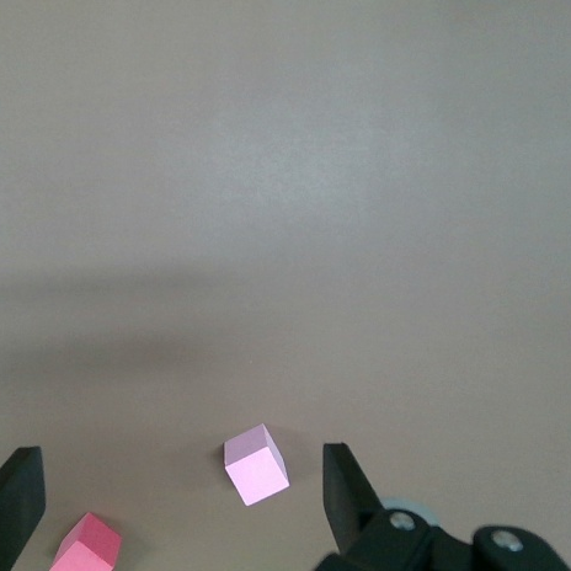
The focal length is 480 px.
Question: Relative to the crimson block located at (89, 543), which way is the pink block located at (257, 464) in the photo: right or left?
a) left
b) right
Answer: b

Question: Is the pink block located at (257, 464) too wide for fingers limited to a 40 millimetres opening?
a) No
b) Yes
Answer: b

